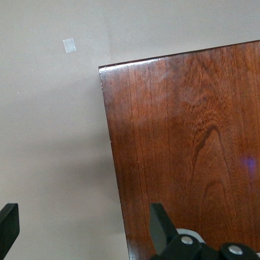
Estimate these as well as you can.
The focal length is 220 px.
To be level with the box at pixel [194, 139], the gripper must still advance 17.3 centimetres.
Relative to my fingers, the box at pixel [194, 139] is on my right.
